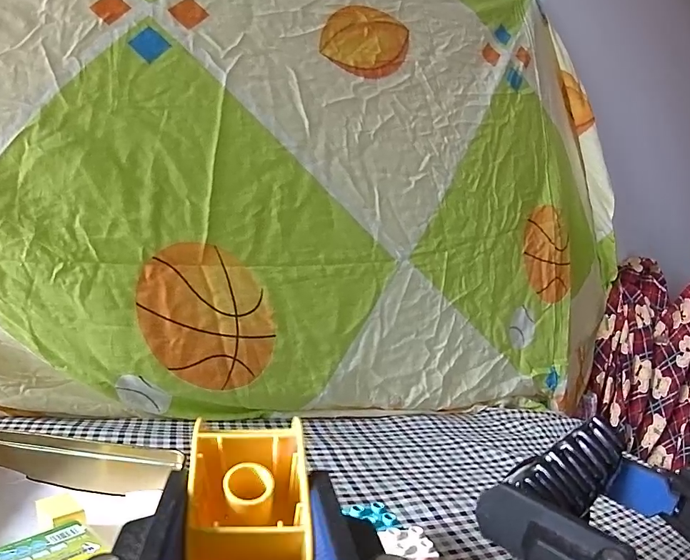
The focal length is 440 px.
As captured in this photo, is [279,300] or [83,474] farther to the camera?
[279,300]

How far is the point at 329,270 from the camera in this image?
507 millimetres

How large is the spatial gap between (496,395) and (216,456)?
0.61 m

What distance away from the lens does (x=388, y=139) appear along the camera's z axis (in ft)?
1.78

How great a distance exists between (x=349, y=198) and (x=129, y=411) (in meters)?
0.36

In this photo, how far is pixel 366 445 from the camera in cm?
46.6

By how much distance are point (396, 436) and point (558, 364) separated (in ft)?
1.21

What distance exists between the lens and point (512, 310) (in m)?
0.65

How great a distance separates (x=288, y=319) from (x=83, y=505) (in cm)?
29.4

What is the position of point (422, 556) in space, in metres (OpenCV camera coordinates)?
(0.053, 0.154, 0.213)

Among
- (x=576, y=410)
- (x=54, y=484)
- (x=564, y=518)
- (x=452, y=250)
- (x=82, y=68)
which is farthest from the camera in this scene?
(x=576, y=410)

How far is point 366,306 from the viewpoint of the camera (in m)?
0.53

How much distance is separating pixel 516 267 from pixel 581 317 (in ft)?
0.83

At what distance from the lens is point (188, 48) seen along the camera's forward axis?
16.66 inches

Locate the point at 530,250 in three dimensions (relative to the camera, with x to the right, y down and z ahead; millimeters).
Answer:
(302, -60, 667)

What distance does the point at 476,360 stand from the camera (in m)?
0.62

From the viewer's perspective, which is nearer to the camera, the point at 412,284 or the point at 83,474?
the point at 83,474

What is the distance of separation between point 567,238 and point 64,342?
0.77m

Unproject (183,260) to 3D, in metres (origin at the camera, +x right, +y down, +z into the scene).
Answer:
(-0.164, -0.023, 0.430)

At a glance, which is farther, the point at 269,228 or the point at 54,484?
the point at 269,228

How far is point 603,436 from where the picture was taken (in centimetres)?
14.4

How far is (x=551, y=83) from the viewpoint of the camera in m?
0.71

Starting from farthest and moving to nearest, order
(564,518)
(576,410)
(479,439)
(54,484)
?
(576,410), (479,439), (54,484), (564,518)
